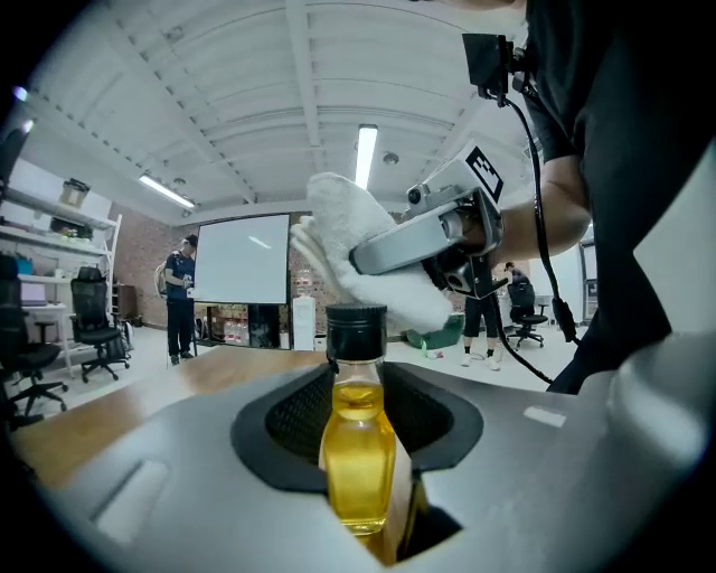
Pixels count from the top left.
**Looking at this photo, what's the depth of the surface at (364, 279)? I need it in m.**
The depth is 0.13 m.

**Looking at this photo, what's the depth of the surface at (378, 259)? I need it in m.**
The depth is 0.12 m.

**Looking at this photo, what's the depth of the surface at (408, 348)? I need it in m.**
The depth is 2.64 m.

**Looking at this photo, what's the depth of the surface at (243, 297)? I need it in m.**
The depth is 1.53 m.

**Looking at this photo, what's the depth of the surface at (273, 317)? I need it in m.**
The depth is 2.51 m.

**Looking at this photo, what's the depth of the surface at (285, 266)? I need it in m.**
The depth is 1.54 m.

